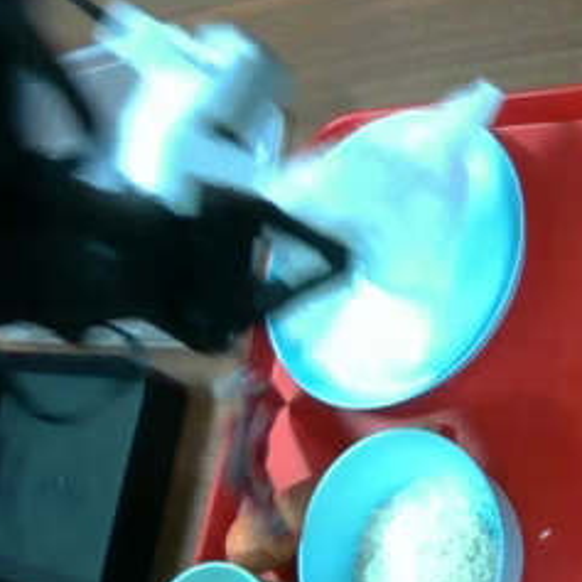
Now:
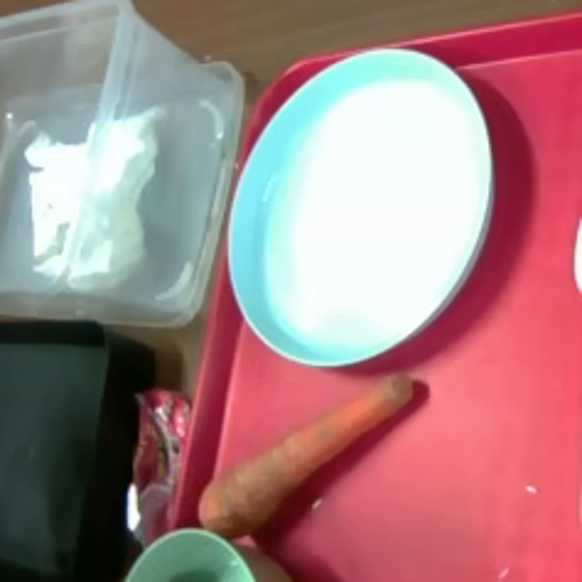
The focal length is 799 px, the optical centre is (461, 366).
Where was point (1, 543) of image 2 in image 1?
[24, 569]
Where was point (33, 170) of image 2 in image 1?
hidden
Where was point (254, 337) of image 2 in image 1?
[287, 379]
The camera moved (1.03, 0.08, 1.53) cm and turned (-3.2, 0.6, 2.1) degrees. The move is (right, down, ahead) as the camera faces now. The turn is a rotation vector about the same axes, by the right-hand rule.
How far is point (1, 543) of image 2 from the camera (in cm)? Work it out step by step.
Match in image 1: (24, 569)
Lens distortion: small
With the camera's turn undone = (24, 569) rotated by (3.2, -0.6, -2.1) degrees = (26, 539)
Disparity in x = 26 - 1 = 25 px
Pixels from centre = 26 - 461 = -435 px
Depth = (focal length * move right - pixels from centre * move ahead) / disparity = (799 * 1.03 - (-435) * 1.53) / 25 = (822.97 - (-665.55)) / 25 = 1488.52 / 25 = 59.5 cm
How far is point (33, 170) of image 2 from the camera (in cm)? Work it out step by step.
Match in image 1: hidden, so can't triangulate
Depth by eye: about 64.6 cm
